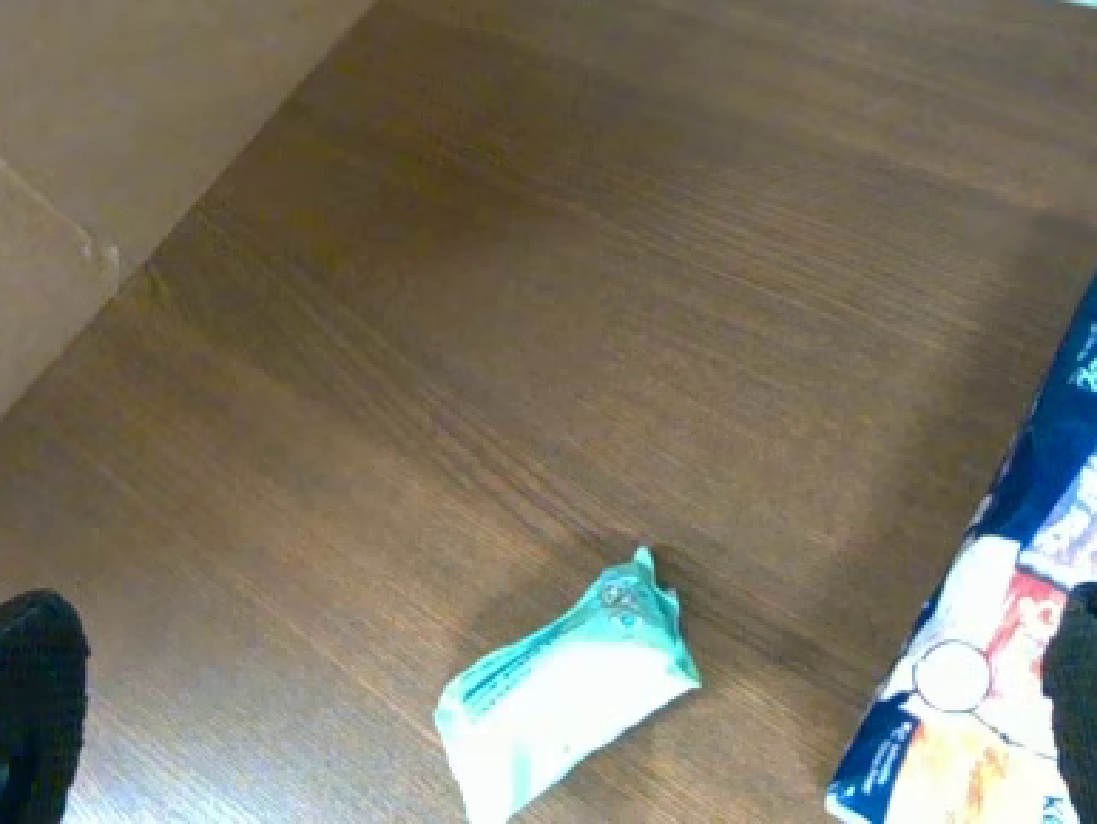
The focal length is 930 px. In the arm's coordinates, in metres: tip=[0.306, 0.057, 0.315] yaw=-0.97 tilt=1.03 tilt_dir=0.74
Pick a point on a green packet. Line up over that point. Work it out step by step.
Green packet: pixel (558, 691)
Where the gripper would land: below the picture
Error right in the picture ≈ -0.082 m
Error up in the picture ≈ 0.047 m
Picture right, in the arm's axes = (cos(yaw), sin(yaw)) = (cos(-0.97), sin(-0.97)) = (0.565, -0.825)
Picture up, in the arm's axes = (-sin(yaw), cos(yaw)) = (0.825, 0.565)
Move = error right · picture right + error up · picture up = -0.082 · (0.565, -0.825) + 0.047 · (0.825, 0.565) = (-0.008, 0.094) m
New position = tip + move = (0.306, 0.057) + (-0.008, 0.094) = (0.298, 0.151) m
Length of the move = √((-0.008)² + 0.094²) = 0.094 m
Lined up to begin with (within 0.02 m)? 0.094 ≥ 0.02, so no
